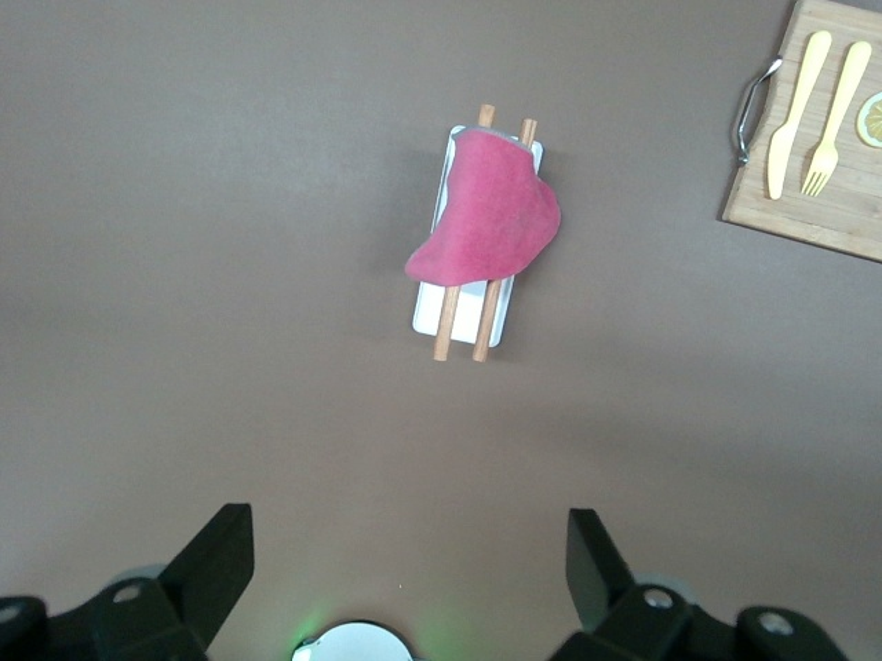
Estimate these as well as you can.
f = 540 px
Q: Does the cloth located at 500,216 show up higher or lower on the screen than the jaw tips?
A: higher
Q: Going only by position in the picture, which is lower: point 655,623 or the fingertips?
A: point 655,623
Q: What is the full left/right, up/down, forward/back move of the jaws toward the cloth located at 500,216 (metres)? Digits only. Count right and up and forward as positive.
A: (0.062, 0.145, 0.355)
